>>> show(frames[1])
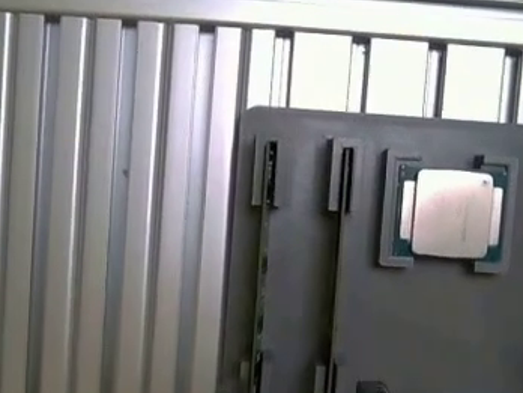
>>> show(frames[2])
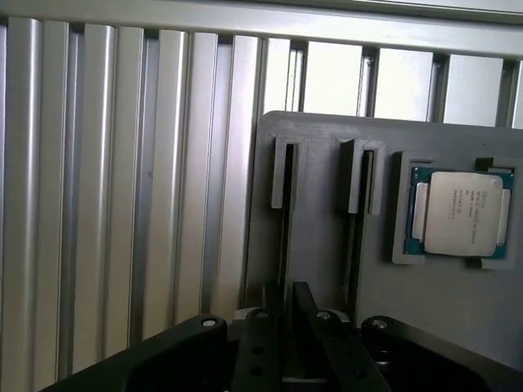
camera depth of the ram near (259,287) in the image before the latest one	29 cm
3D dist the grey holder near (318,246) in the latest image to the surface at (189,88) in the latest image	11 cm
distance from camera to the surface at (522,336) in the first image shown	30 cm
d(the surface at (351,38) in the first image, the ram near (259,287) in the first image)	14 cm
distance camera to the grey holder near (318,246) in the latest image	18 cm
